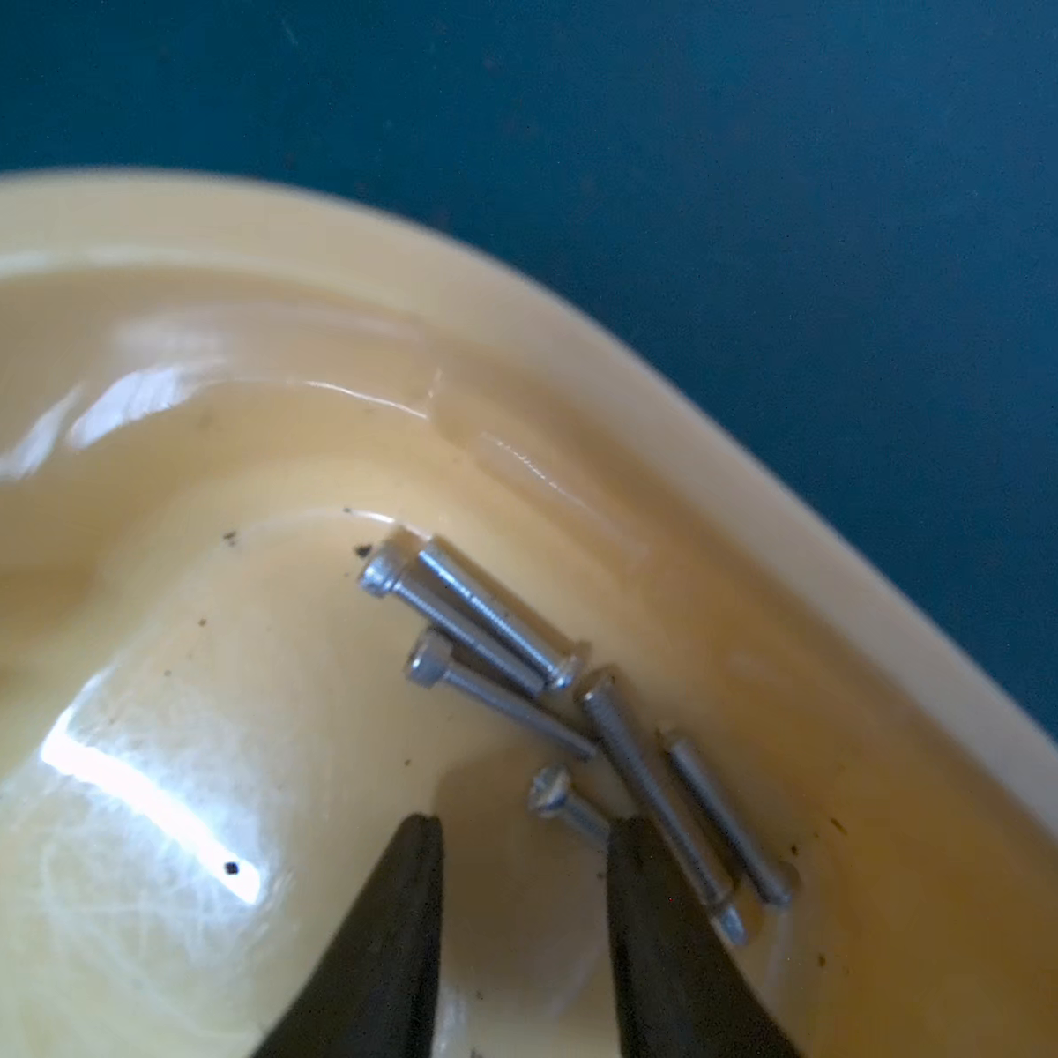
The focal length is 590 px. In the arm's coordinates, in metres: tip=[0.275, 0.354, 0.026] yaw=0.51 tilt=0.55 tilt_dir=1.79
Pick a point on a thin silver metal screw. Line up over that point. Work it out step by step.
Thin silver metal screw: pixel (774, 879)
Spot straight below the gripper: (496, 841)
Error right in the image ≈ 0.049 m
Error up in the image ≈ -0.008 m
Image right, in the arm's axes = (cos(yaw), sin(yaw)) = (cos(0.51), sin(0.51)) = (0.873, 0.488)
Image up, in the arm's axes = (-sin(yaw), cos(yaw)) = (-0.488, 0.873)
Move = error right * image right + error up * image up = 0.049 * (0.873, 0.488) + (-0.008) * (-0.488, 0.873) = (0.047, 0.017) m
Target = tip + move = (0.275, 0.354) + (0.047, 0.017) = (0.322, 0.371) m
Distance to move = sqrt(0.047^2 + 0.017^2) = 0.050 m
Lined up before moving (within 0.02 m)? 0.050 >= 0.02, so no
